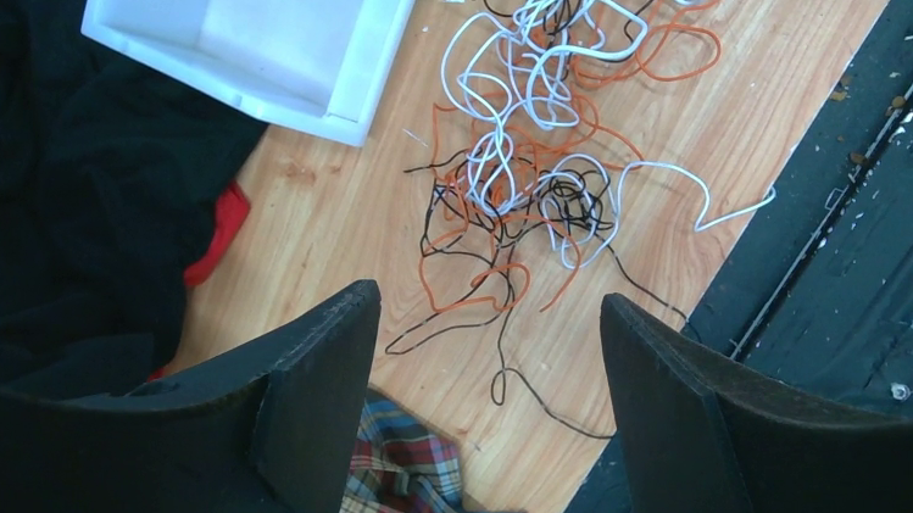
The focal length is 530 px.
The Euclidean distance from the gripper fingertips to the cloth at (404,483) is 269 millimeters.
